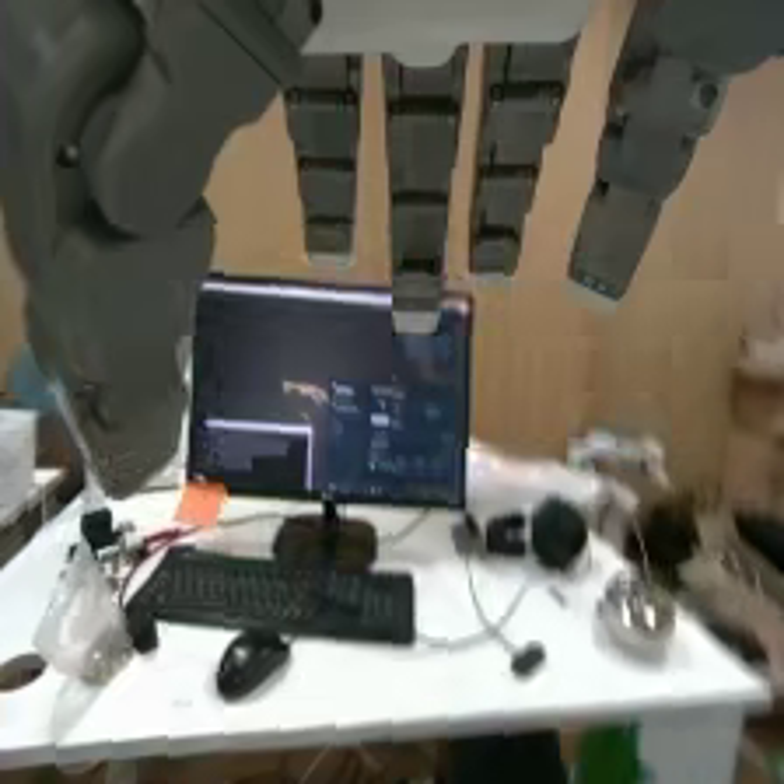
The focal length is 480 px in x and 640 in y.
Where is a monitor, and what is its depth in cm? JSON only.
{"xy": [302, 390], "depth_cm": 94.4}
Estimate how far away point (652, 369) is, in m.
3.12
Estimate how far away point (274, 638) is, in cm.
67.2
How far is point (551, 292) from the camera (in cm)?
263.3
